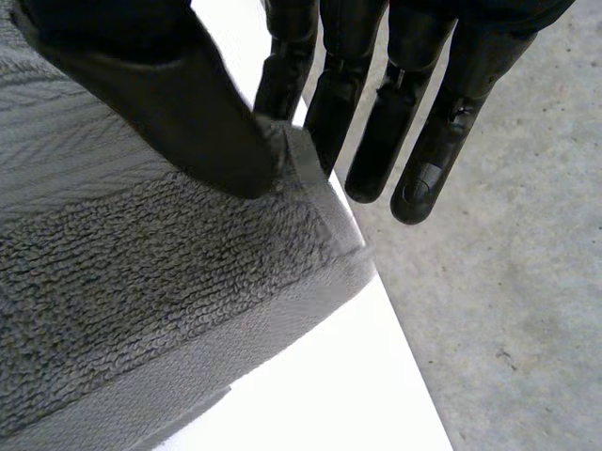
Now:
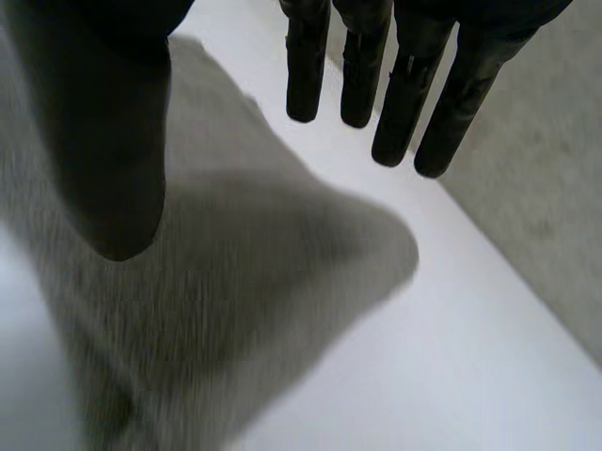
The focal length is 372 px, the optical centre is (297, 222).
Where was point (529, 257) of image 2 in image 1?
[388, 246]
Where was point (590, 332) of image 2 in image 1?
[424, 337]
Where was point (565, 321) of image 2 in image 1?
[405, 322]
